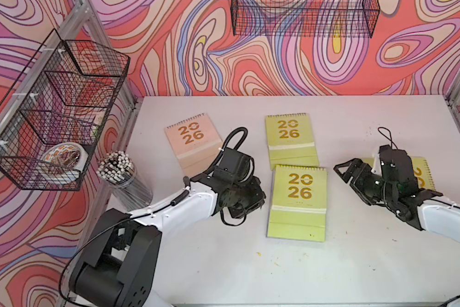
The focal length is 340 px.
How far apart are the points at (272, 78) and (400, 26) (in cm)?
44.9
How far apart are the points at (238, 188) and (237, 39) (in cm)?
53.3
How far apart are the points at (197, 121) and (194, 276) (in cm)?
50.2
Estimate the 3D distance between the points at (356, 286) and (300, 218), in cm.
21.5
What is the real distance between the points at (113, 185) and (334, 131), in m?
0.68
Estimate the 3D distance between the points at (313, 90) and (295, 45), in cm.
20.9
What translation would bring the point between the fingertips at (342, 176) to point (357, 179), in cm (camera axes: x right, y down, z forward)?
1.5, -0.8, -10.9
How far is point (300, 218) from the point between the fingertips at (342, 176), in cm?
16.1
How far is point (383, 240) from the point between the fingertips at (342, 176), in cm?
20.1
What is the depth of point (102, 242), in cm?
46.1
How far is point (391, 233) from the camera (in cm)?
91.2
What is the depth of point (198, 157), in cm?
106.1
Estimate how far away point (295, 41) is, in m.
1.09
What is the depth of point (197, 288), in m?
0.83
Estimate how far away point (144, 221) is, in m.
0.49
